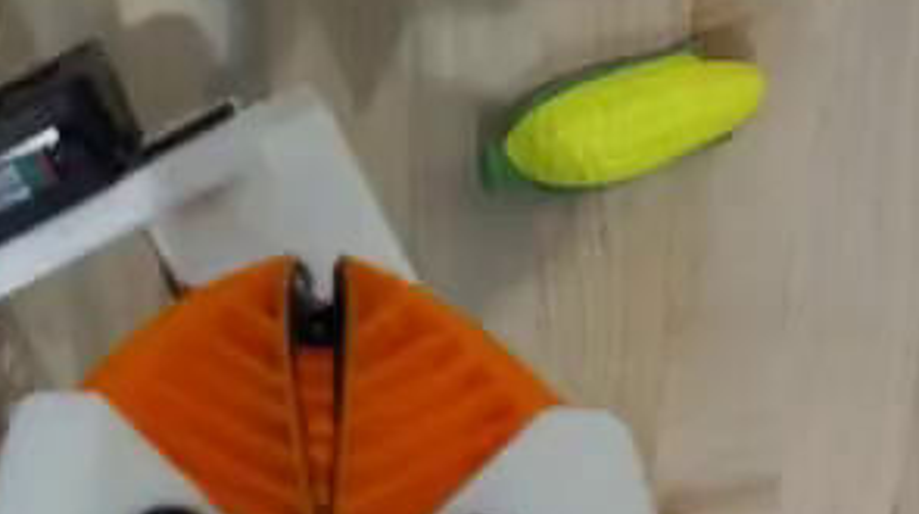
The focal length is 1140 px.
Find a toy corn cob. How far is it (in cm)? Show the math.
Position in the image: (640, 110)
Edges: (484, 154), (762, 85)
Apparent size = sqrt((762 - 484)^2 + (154 - 85)^2) = 286 px
Physical size: about 8.9 cm
Distance from the camera = focal length * physical size / apparent size = 1140 * 8.9 / 286 = 35.5 cm
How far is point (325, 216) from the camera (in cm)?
20.9
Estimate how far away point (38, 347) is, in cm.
40.2
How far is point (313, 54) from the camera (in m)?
0.375
